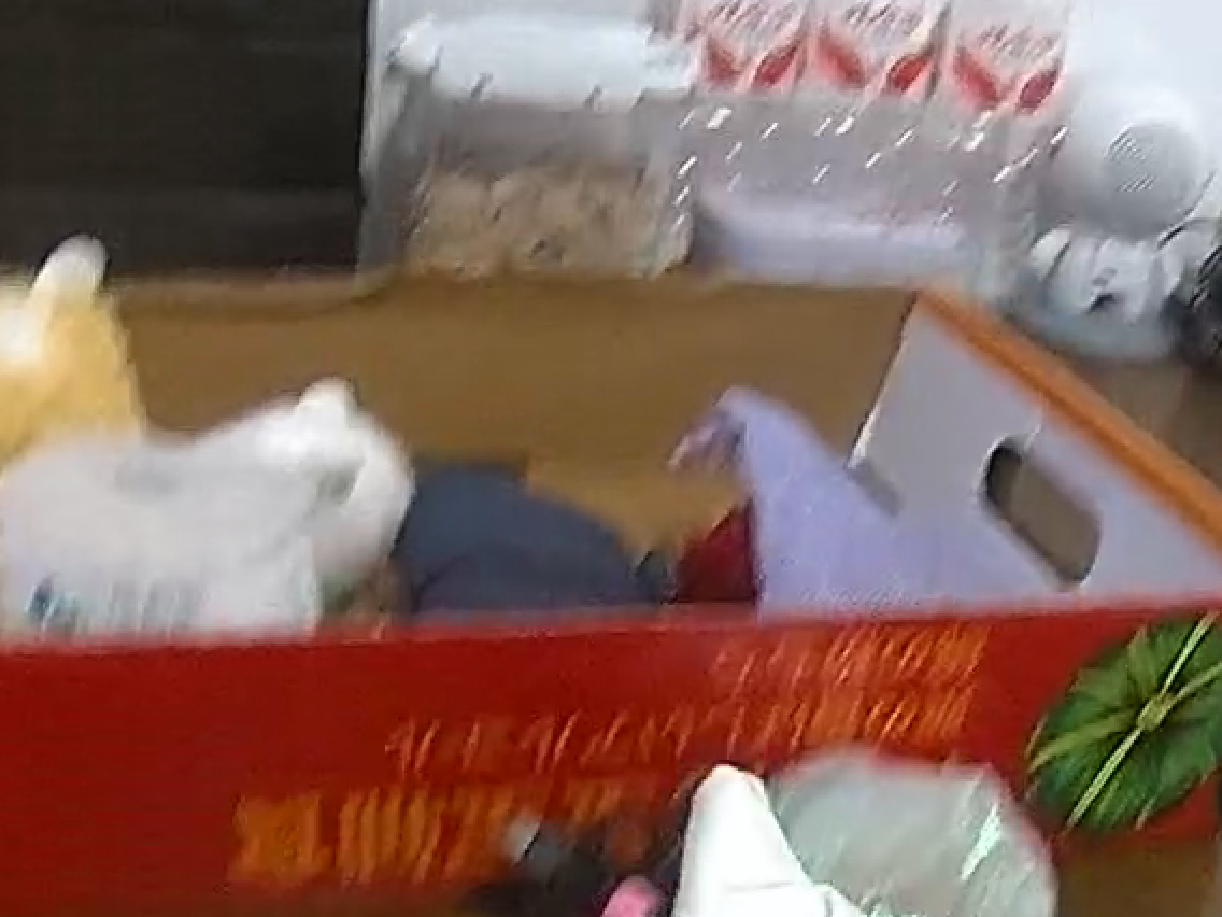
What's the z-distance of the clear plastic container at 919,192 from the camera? 0.732 meters
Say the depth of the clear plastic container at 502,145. 0.594 meters
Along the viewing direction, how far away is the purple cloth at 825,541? 0.411 meters
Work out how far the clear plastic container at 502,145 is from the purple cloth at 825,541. 0.267 meters
